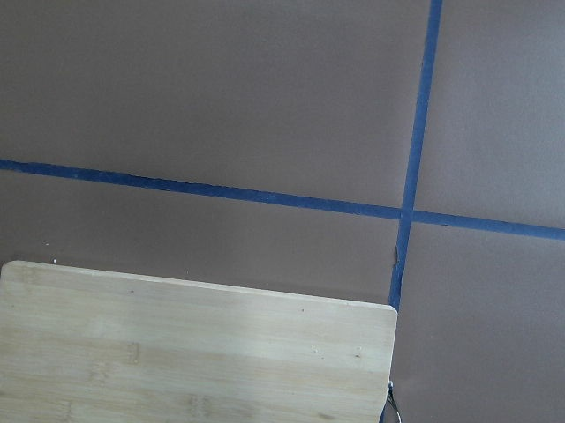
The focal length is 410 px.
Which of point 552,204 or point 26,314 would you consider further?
point 552,204

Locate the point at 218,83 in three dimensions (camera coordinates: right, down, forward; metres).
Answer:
(-0.057, -0.111, 0.355)

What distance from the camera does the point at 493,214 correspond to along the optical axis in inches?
14.41

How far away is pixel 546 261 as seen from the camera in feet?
1.211

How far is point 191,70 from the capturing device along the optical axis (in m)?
0.353

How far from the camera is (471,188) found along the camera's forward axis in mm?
365

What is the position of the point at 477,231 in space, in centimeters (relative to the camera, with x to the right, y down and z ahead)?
(17.4, 1.9, 36.6)

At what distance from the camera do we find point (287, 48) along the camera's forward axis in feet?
1.167

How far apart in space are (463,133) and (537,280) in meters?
0.150

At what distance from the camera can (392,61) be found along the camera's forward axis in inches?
14.13

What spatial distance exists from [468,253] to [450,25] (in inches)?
8.02

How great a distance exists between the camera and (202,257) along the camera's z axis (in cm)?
35.8

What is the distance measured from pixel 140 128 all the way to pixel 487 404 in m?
0.398

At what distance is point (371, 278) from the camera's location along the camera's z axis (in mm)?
364

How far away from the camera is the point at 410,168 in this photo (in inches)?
14.26

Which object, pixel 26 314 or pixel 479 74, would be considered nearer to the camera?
pixel 26 314

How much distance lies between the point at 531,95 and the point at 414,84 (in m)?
0.107

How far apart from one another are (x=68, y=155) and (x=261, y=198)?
0.560ft

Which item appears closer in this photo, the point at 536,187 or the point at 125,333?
the point at 125,333

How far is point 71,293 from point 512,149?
1.323 ft

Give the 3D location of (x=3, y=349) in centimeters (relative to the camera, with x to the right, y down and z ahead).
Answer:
(-23.4, 11.7, 34.0)
